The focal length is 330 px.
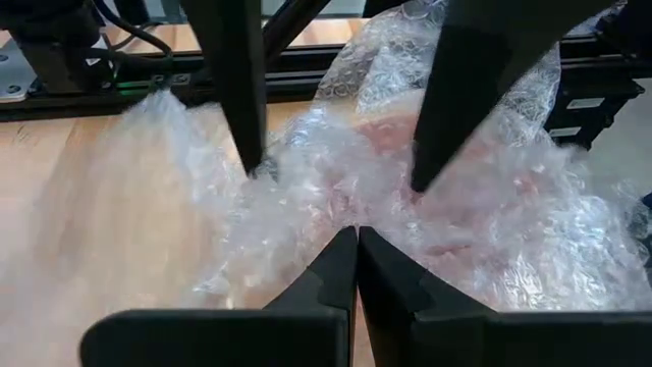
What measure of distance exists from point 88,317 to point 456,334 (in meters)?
0.223

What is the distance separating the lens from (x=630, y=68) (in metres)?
0.360

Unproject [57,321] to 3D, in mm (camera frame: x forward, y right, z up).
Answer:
(187, -156, -77)

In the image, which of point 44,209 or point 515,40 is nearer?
point 515,40

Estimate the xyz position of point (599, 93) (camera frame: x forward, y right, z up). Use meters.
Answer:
(0.366, 0.304, 0.105)

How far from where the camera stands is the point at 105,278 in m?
0.205

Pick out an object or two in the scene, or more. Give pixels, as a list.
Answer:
- bubble wrap (351, 218)

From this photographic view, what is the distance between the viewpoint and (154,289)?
20.3cm

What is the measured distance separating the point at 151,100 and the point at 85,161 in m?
0.079

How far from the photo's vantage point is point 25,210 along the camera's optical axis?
0.234 metres

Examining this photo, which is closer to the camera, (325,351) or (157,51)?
(325,351)

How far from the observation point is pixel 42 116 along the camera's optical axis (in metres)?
0.298

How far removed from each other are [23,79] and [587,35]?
1.968 feet

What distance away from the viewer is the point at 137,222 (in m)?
0.233

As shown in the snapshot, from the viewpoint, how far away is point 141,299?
19.8cm

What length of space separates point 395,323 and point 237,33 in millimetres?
81

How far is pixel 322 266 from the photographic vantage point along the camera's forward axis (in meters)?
0.076

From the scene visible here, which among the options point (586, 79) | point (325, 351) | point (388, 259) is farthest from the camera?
point (586, 79)
